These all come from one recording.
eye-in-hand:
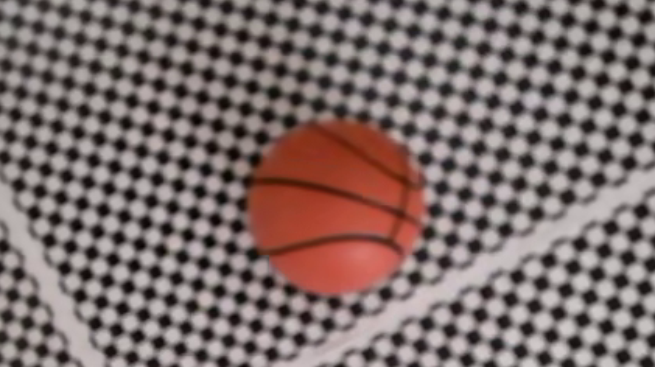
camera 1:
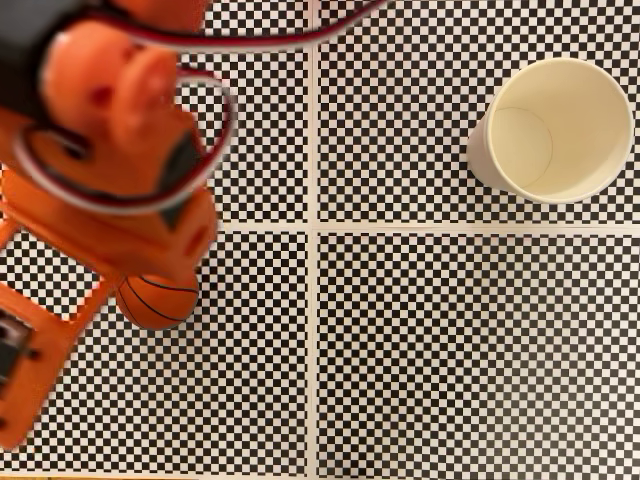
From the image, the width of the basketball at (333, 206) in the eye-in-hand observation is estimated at 58 millimeters.
